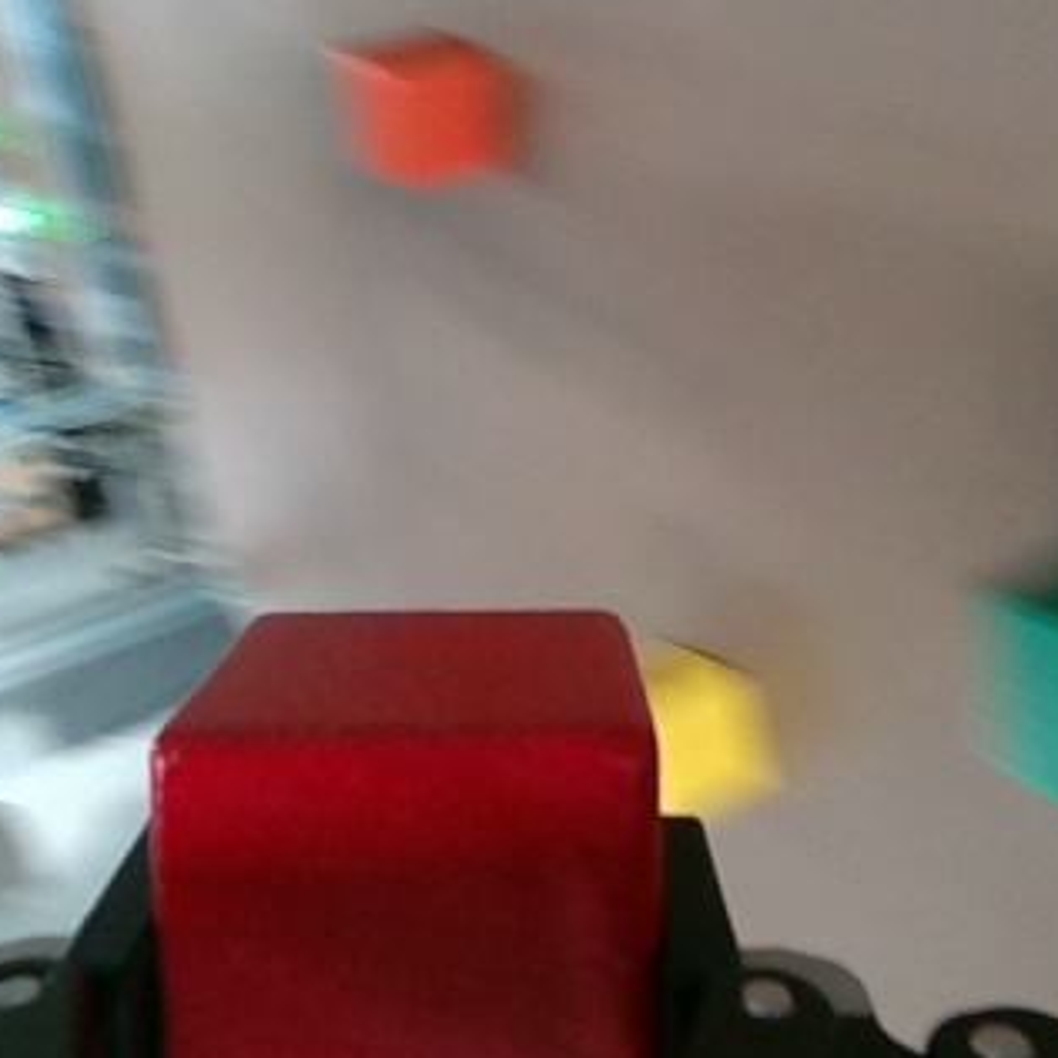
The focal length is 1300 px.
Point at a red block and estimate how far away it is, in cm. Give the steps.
Position in the image: (403, 801)
Opposite edges: (159, 909), (657, 909)
Span in pixels = 657 - 159 = 498 px
True span ≈ 4.9 cm
Distance from the camera = focal length · true span / span in pixels = 1300 · 4.9 / 498 = 12.8 cm
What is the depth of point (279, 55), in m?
0.785
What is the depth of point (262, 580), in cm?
136.1
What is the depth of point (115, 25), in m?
1.185
